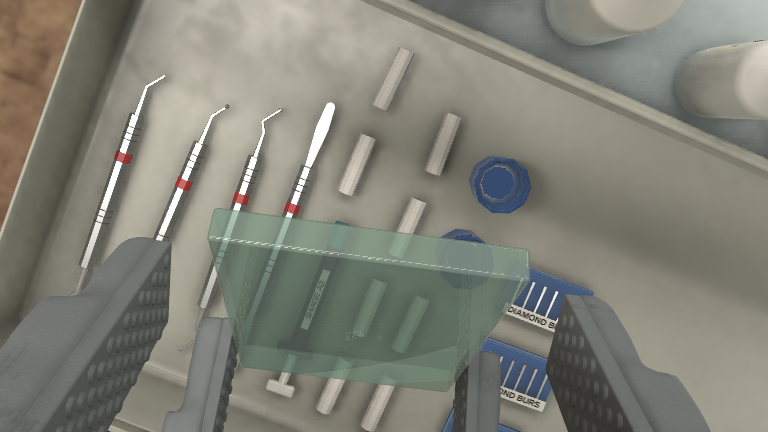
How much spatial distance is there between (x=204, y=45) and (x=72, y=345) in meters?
0.358

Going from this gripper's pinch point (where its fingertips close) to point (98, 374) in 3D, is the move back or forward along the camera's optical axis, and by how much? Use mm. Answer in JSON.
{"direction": "back", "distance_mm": 45}

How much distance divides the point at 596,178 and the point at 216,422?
12.78 inches

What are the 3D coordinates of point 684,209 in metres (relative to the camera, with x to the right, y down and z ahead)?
(0.191, -0.004, 0.468)

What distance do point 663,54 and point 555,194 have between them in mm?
132

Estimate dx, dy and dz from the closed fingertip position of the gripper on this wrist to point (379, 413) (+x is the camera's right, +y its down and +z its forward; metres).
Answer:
(0.001, 0.106, 0.309)

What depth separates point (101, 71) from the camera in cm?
43.5

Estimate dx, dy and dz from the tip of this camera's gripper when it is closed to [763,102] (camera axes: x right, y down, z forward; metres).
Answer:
(0.153, -0.065, 0.127)

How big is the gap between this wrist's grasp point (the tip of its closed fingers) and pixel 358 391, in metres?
0.333

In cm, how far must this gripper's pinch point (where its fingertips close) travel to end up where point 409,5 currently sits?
20.1

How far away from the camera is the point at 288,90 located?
450mm

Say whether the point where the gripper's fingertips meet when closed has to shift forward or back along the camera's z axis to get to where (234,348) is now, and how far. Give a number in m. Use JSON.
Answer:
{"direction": "forward", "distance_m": 0.058}

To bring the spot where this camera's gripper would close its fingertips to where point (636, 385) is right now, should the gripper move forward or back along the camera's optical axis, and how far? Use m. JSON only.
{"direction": "back", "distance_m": 0.035}

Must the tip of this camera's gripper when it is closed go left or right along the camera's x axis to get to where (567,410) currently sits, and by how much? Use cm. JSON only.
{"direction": "right", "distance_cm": 4.1}

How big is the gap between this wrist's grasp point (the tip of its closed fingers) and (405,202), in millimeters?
302

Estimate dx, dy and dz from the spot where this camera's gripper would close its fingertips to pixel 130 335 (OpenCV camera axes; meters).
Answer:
(-0.041, 0.001, -0.031)

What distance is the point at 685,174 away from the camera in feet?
1.525

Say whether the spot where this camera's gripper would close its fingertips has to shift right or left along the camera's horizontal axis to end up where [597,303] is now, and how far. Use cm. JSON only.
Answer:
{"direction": "right", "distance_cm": 5.0}

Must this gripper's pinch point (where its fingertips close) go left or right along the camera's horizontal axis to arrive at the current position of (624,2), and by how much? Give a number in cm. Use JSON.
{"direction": "right", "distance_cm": 9.3}

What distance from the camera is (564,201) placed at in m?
0.466
